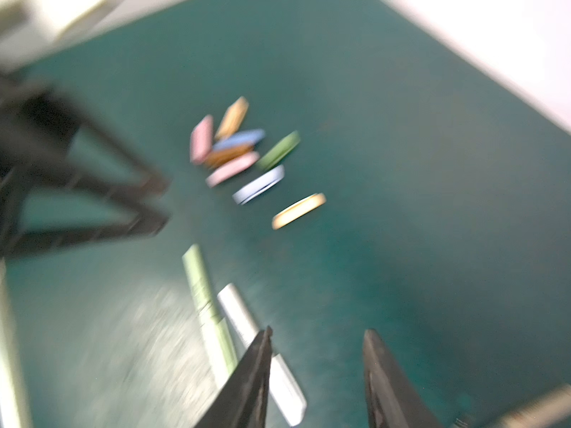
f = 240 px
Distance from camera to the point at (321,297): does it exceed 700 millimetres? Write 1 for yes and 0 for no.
0
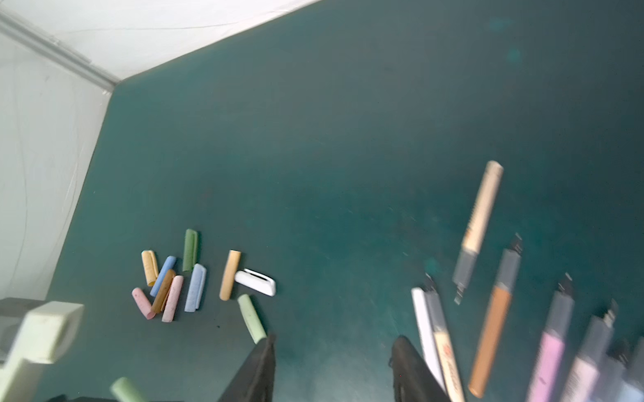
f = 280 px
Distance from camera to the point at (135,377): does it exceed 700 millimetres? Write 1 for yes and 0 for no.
0
